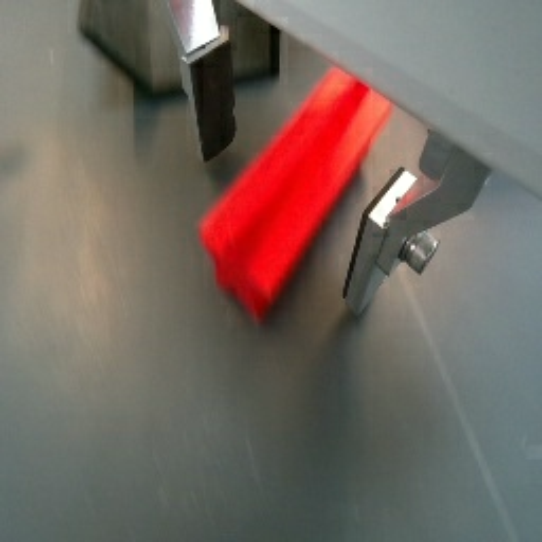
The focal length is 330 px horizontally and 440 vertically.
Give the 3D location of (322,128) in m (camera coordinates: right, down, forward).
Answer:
(0.026, -0.048, 0.148)

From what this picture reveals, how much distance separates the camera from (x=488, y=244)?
15.1cm

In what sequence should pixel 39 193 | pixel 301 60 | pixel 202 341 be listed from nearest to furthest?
1. pixel 202 341
2. pixel 39 193
3. pixel 301 60

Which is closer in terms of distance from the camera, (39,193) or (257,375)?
(257,375)

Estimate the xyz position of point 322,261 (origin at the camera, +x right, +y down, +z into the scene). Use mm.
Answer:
(26, -3, 147)

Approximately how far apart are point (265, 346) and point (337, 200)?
68 mm

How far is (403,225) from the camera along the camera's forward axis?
0.311 ft

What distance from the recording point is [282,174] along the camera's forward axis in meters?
0.135

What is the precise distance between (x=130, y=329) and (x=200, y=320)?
0.092 feet

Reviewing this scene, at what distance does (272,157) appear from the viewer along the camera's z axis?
14.0cm

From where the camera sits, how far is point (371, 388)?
0.122m

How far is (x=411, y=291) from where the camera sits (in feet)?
0.459

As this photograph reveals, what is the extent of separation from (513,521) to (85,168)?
0.690ft

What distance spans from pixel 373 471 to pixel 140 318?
97 millimetres

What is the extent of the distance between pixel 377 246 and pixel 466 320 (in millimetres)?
59

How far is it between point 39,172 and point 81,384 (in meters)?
0.098

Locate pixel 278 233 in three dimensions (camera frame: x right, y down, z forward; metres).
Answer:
(0.005, -0.010, 0.123)

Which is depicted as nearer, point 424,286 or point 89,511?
point 89,511

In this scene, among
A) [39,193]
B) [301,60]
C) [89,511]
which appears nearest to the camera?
[89,511]

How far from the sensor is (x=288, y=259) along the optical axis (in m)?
0.120

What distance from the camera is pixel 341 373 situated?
0.408 ft

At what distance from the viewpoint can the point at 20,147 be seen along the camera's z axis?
17.9 centimetres

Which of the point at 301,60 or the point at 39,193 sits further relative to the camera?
the point at 301,60
